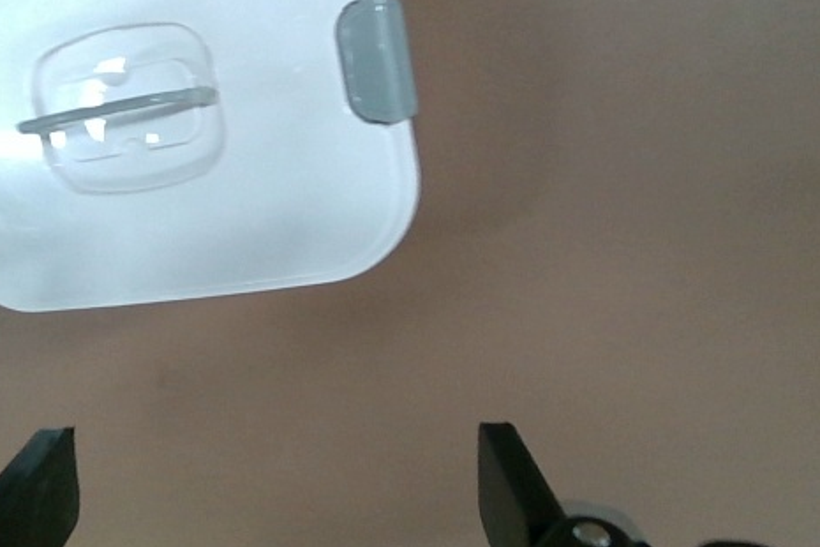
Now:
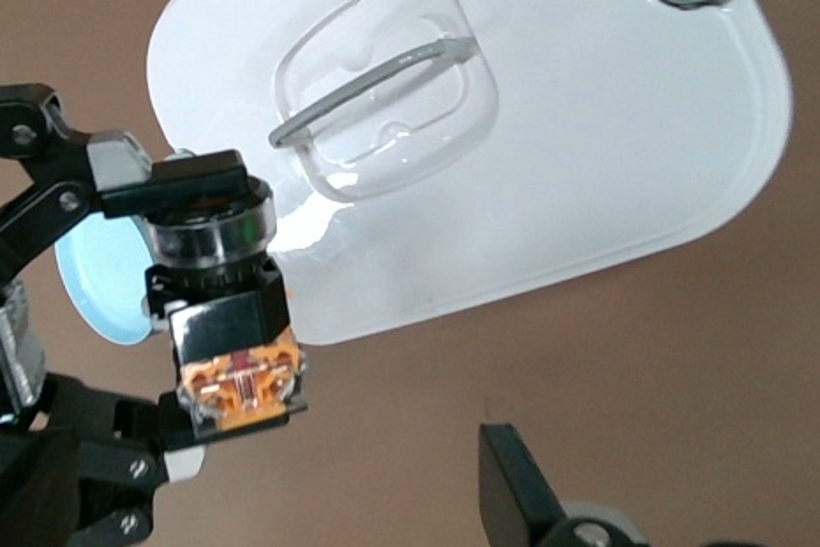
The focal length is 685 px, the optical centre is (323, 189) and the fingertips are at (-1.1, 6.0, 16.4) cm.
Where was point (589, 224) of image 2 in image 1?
[264, 256]
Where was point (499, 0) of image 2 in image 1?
[241, 69]
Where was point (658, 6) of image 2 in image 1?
[349, 113]
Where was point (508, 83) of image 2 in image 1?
[234, 134]
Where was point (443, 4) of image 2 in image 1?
[198, 54]
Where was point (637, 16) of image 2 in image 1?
[334, 115]
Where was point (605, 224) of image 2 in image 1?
[275, 258]
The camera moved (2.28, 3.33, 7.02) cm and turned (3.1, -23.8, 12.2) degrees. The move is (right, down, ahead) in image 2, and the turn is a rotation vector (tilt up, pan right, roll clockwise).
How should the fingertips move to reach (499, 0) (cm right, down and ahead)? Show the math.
Match in image 1: (241, 69)
Lens distortion: small
Corrected for the turn = (241, 69) rotated by (-3.1, 23.8, -12.2) degrees = (509, 93)
Parallax in y = 93 − 0 = 93 px
Pixels from centre = 93 − 189 = -96 px
Depth = (focal length × move down − pixels from centre × move ahead) ÷ parallax = (685 × 3.33 − (-96) × 7.02) ÷ 93 = (2281.05 − (-673.92)) ÷ 93 = 2954.97 ÷ 93 = 31.8 cm
Right of the camera = (x − centre x) × depth ÷ focal length = (499 − 323) × 31.8 ÷ 685 = 8.2 cm
Down from the camera = (y − centre y) × depth ÷ focal length = (0 − 189) × 31.8 ÷ 685 = -8.8 cm
From the fingertips = (right, down, depth) − fingertips = (8.2, -8.8, 31.8) − (-1.1, 6.0, 16.4) = (9.3, -14.8, 15.4) cm
Would the fingertips close on that exact spot? no
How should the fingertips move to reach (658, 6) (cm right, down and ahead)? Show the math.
Match in image 1: (349, 113)
Lens distortion: small
Corrected for the turn = (349, 113) rotated by (-3.1, 23.8, -12.2) degrees = (638, 108)
Parallax in y = 108 − 6 = 102 px
Pixels from centre = 108 − 189 = -81 px
Depth = (focal length × move down − pixels from centre × move ahead) ÷ parallax = (685 × 3.33 − (-81) × 7.02) ÷ 102 = (2281.05 − (-568.62)) ÷ 102 = 2849.67 ÷ 102 = 27.9 cm
Right of the camera ≈ 13.8 cm
Down from the camera ≈ -7.6 cm
From the fingertips = (right, down, depth) − fingertips = (13.8, -7.6, 27.9) − (-1.1, 6.0, 16.4) = (14.9, -13.6, 11.5) cm
Would the fingertips close on that exact spot? no
